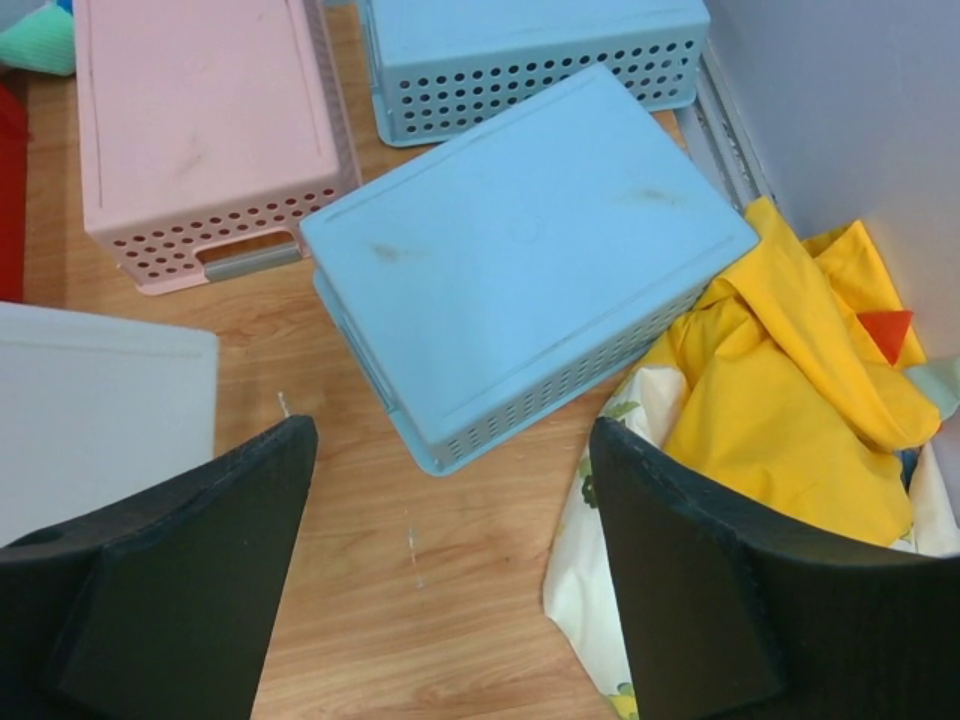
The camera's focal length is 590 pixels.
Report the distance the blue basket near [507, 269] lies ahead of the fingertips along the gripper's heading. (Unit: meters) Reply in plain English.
The remaining forward travel before the fingers are even with the blue basket near [507, 269] is 0.221 m.
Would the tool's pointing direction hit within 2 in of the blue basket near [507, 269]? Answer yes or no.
no
